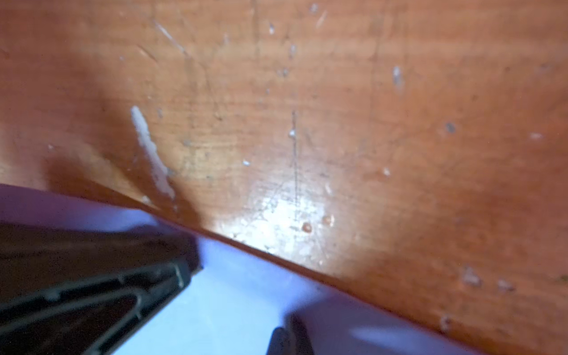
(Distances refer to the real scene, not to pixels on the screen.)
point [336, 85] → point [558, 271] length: 5.8 cm
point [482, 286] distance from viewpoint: 6.8 cm
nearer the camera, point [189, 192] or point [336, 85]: Point [336, 85]
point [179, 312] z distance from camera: 11.9 cm
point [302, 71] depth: 6.7 cm
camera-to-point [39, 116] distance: 11.1 cm
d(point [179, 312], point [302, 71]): 9.9 cm
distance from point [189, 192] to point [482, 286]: 8.1 cm
